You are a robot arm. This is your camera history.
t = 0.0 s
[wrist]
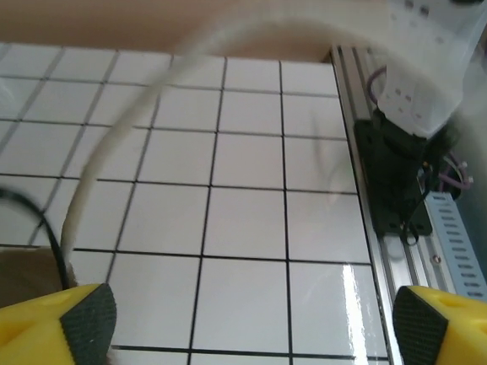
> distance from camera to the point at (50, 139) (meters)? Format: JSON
{"value_m": 0.485}
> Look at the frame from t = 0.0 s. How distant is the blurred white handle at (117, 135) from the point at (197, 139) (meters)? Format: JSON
{"value_m": 0.115}
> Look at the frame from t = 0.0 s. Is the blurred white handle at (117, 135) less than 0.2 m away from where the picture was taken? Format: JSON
{"value": false}
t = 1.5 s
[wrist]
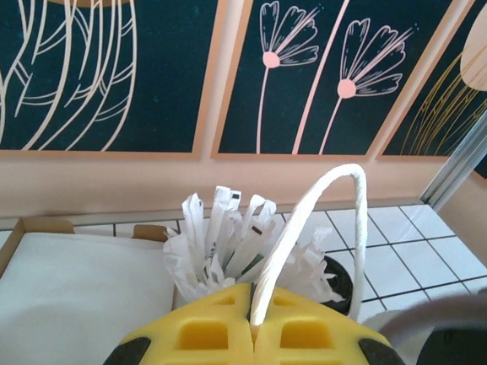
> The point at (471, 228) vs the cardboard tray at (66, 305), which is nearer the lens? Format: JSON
{"value": "cardboard tray at (66, 305)"}
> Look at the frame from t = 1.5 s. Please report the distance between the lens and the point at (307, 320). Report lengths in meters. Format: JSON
{"value_m": 0.072}
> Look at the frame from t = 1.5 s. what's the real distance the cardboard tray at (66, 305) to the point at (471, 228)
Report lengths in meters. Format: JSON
{"value_m": 0.810}
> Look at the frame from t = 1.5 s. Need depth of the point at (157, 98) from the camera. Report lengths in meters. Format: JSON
{"value_m": 0.456}
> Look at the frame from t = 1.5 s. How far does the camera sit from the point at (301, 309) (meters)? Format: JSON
{"value_m": 0.075}
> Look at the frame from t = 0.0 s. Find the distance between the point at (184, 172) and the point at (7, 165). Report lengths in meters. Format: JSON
{"value_m": 0.242}
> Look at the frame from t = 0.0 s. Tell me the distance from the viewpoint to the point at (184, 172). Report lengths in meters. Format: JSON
{"value_m": 0.457}
